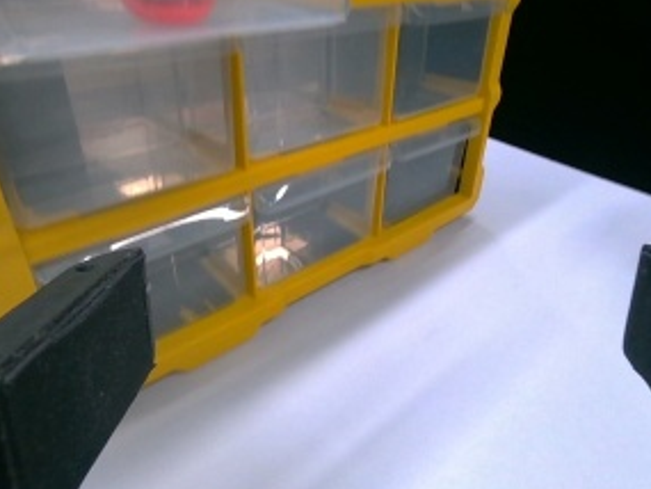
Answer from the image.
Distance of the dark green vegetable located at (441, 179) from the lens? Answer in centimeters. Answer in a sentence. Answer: I don't see a dark green vegetable.
